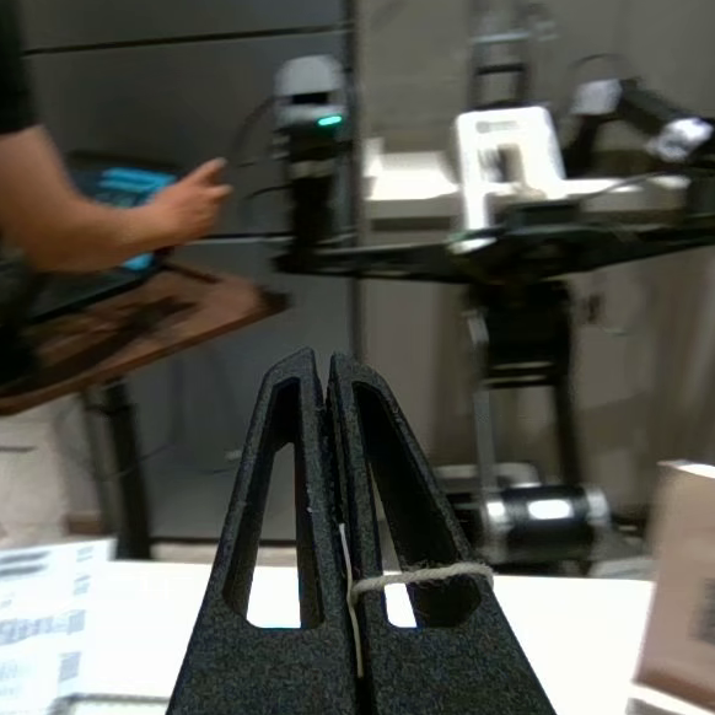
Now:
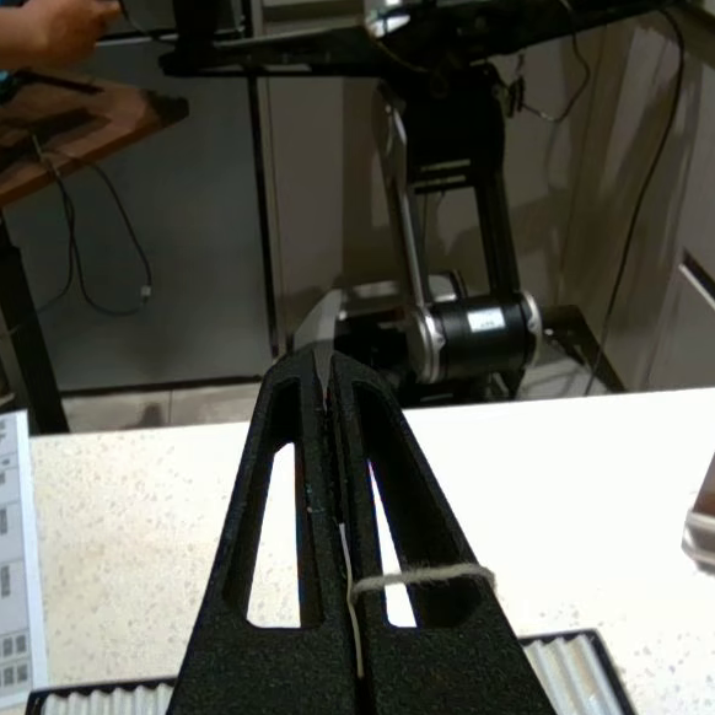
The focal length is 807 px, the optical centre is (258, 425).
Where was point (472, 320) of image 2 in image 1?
[534, 508]
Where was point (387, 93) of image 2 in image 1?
[473, 300]
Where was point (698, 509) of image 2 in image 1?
[636, 679]
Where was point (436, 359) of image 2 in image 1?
[501, 541]
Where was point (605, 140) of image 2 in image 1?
[686, 352]
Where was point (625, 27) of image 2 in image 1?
[700, 255]
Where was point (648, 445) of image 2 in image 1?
[610, 623]
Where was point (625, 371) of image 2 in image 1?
hidden
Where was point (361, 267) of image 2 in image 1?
[447, 450]
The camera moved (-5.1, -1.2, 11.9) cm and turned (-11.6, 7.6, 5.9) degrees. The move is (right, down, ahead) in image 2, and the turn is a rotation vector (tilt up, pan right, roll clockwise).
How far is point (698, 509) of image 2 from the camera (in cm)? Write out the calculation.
Same point in image 1: (636, 679)
Lens distortion: small
Corrected for the turn = (636, 679) rotated by (11.6, -7.6, -5.9) degrees = (515, 469)
Parallax in x = 515 - 698 = -183 px
Pixels from centre = 515 - 258 = 257 px
Depth = (focal length × move right - pixels from centre × move ahead) / parallax = (807 × (-5.1) - 257 × 11.9) / (-183) = (-4115.7 - 3058.3) / (-183) = -7174 / (-183) = 39.2 cm
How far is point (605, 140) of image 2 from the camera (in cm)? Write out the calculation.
Same point in image 1: (686, 352)
Lens distortion: small
Corrected for the turn = (686, 352) rotated by (11.6, -7.6, -5.9) degrees = (555, 153)
Parallax in x = 555 - 605 = -50 px
Pixels from centre = 555 - 258 = 297 px
Depth = (focal length × move right - pixels from centre × move ahead) / parallax = (807 × (-5.1) - 297 × 11.9) / (-50) = (-4115.7 - 3534.3) / (-50) = -7650 / (-50) = 153.0 cm
